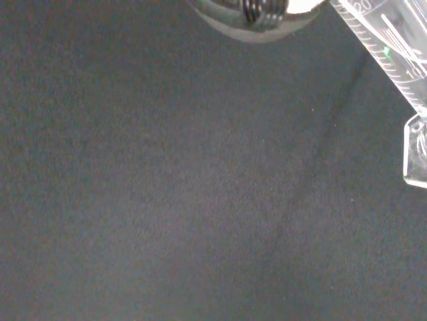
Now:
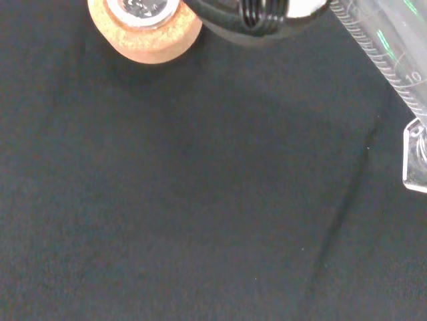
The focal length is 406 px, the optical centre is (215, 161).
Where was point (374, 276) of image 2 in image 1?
[383, 133]
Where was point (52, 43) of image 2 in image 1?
out of view
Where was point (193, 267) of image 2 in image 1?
[200, 133]
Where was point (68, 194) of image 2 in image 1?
[55, 59]
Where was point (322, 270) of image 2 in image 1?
[331, 130]
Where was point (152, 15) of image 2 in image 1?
out of view
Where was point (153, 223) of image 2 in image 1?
[154, 89]
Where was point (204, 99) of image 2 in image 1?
out of view
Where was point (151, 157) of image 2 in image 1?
[144, 11]
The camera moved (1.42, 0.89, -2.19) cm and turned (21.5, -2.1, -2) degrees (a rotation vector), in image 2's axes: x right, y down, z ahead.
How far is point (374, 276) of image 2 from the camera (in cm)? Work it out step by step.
Same point in image 1: (383, 133)
Lens distortion: small
Without the rotation = (383, 133) rotated by (-21.5, 2.1, 2) degrees = (408, 297)
Shift in x = 408 - 374 = 34 px
Pixels from centre = 408 - 215 = 193 px
Depth = (focal length * move right - pixels from centre * move ahead) / shift = (406 * 1.42 - 193 * (-2.19)) / 34 = (576.52 - (-422.67)) / 34 = 999.19 / 34 = 29.4 cm
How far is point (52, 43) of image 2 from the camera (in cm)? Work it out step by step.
Same point in image 1: out of view, so can't triangulate
Depth by eye ≈ 31.1 cm
